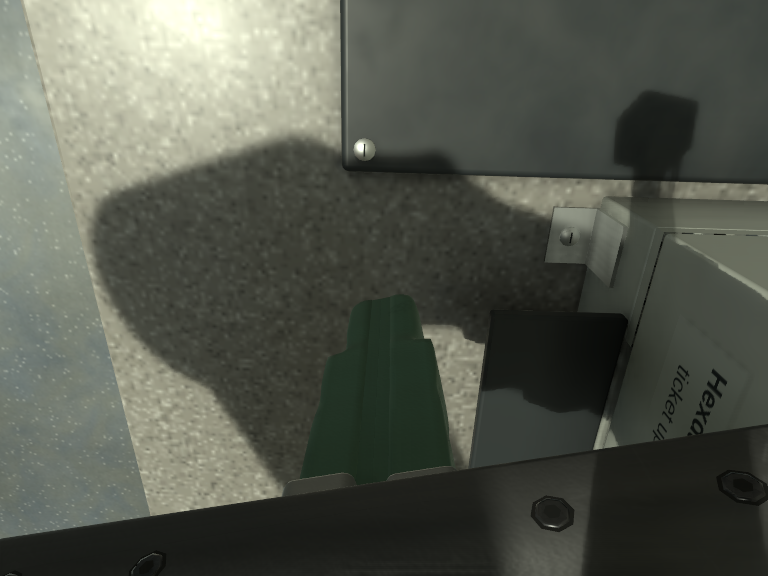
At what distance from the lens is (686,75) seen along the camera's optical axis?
0.220 m

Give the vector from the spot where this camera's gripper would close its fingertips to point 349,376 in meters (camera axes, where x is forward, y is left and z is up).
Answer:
(-0.042, 0.009, -0.009)

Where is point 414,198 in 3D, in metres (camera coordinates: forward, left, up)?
(0.258, -0.017, 0.049)

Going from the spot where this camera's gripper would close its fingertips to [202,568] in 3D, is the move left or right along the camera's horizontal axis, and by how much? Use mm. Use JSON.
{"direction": "left", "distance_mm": 24}

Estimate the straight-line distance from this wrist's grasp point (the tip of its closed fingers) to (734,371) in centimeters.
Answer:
11.5

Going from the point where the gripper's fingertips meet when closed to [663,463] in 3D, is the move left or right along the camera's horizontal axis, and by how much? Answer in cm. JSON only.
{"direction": "right", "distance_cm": 3.2}

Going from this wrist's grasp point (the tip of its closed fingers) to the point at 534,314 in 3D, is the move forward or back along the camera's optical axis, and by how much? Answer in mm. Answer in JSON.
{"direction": "forward", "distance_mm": 72}

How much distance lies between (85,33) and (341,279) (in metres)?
0.174

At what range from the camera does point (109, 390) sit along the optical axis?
1.440m

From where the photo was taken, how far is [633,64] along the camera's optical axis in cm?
21.8

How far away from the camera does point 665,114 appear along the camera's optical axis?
22.7 cm

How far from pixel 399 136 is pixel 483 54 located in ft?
0.172

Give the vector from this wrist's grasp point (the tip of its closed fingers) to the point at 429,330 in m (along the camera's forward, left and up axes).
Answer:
(0.140, -0.027, -0.015)

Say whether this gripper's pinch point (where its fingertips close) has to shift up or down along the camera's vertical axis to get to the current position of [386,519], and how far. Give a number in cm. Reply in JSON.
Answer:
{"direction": "down", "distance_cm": 1.7}

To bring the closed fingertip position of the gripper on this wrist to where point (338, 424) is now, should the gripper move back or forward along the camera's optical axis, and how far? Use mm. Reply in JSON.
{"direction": "back", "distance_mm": 56}

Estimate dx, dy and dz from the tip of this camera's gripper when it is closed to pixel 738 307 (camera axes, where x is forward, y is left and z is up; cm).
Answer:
(0.2, -11.5, 0.5)

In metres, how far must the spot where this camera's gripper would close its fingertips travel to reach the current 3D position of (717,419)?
0.118

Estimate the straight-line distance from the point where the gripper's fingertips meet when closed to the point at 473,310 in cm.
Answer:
14.4

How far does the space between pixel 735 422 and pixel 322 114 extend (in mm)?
215

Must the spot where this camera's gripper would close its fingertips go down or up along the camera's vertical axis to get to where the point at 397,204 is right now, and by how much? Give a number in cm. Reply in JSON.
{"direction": "up", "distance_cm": 5.8}
